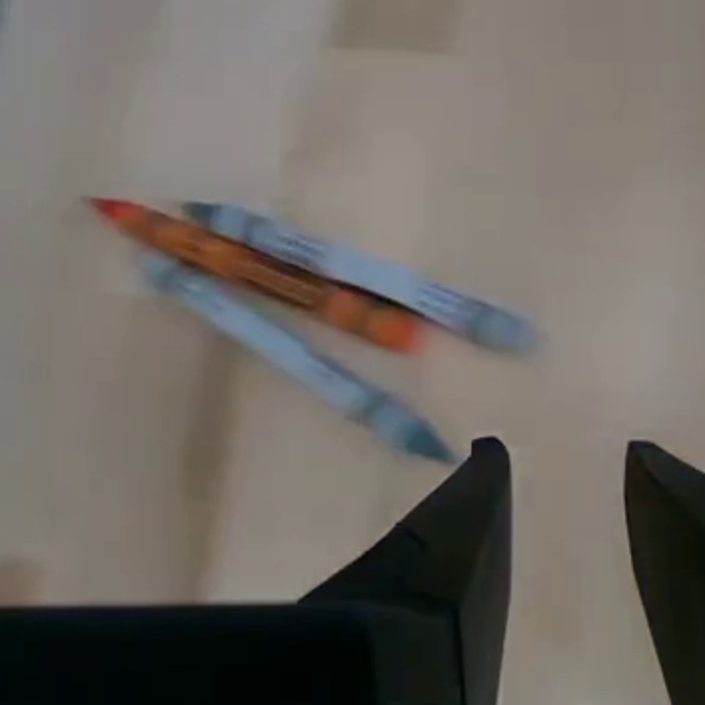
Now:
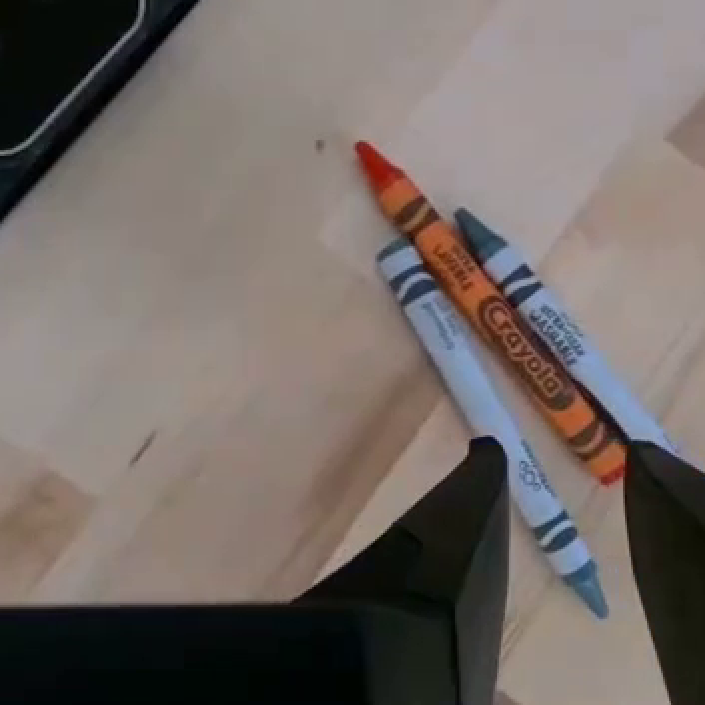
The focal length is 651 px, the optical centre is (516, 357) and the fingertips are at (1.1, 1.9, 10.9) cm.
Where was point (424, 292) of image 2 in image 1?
[184, 281]
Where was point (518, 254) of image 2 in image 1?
[238, 210]
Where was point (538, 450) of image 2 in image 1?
[328, 351]
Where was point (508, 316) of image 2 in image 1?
[254, 261]
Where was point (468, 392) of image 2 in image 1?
[253, 336]
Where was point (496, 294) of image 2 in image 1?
[234, 249]
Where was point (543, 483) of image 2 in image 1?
[338, 374]
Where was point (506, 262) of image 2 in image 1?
[232, 221]
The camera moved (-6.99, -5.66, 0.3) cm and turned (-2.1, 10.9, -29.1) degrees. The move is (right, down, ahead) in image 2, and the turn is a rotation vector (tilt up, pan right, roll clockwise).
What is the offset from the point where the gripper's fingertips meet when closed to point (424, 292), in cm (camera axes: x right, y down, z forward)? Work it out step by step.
Same point in image 1: (184, 281)
Lens distortion: small
Without the rotation = (184, 281) rotated by (2.1, -10.9, 29.1) degrees = (111, 42)
Parallax in x = 111 − 424 = -313 px
Pixels from centre = 111 − 516 = -405 px
Depth = (focal length × move right − pixels from centre × move ahead) / parallax = (651 × (-6.99) − (-405) × 0.3) / (-313) = (-4550.49 − (-121.5)) / (-313) = -4428.99 / (-313) = 14.2 cm
Right of the camera = (x − centre x) × depth / focal length = (424 − 516) × 14.2 / 651 = -2.0 cm
Down from the camera = (y − centre y) × depth / focal length = (292 − 357) × 14.2 / 651 = -1.4 cm
Offset = (right, down, depth) − fingertips = (-2.0, -1.4, 14.2) − (1.1, 1.9, 10.9) = (-3.1, -3.3, 3.3) cm
Would the fingertips close on that exact spot? no
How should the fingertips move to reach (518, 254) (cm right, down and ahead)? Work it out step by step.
Same point in image 1: (238, 210)
Lens distortion: small
Without the rotation = (238, 210) rotated by (2.1, -10.9, 29.1) degrees = (208, 8)
Parallax in x = 208 − 518 = -310 px
Pixels from centre = 208 − 516 = -308 px
Depth = (focal length × move right − pixels from centre × move ahead) / parallax = (651 × (-6.99) − (-308) × 0.3) / (-310) = (-4550.49 − (-92.4)) / (-310) = -4458.09 / (-310) = 14.4 cm
Right of the camera = (x − centre x) × depth / focal length = (518 − 516) × 14.4 / 651 = 0.0 cm
Down from the camera = (y − centre y) × depth / focal length = (254 − 357) × 14.4 / 651 = -2.3 cm
Offset = (right, down, depth) − fingertips = (0.0, -2.3, 14.4) − (1.1, 1.9, 10.9) = (-1.1, -4.2, 3.5) cm
Would the fingertips close on that exact spot? no
